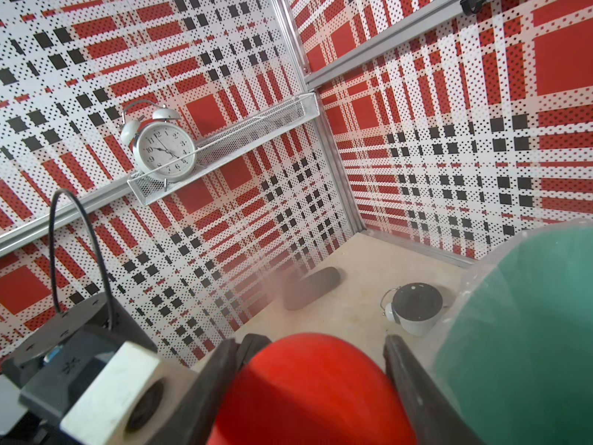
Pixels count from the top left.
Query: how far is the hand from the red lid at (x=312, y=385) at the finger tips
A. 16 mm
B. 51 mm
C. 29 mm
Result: C
